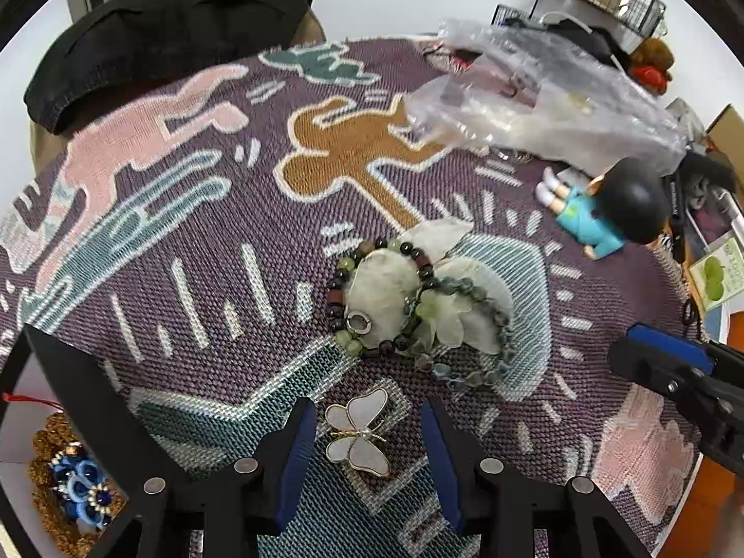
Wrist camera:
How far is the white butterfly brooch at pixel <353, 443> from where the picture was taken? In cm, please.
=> 13.8 centimeters
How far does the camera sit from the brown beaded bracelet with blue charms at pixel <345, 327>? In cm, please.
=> 15.9 centimeters
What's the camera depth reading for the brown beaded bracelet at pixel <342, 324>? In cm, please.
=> 15.9 centimeters
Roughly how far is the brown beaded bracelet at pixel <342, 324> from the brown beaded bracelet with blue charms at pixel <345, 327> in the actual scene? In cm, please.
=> 0.2 centimeters
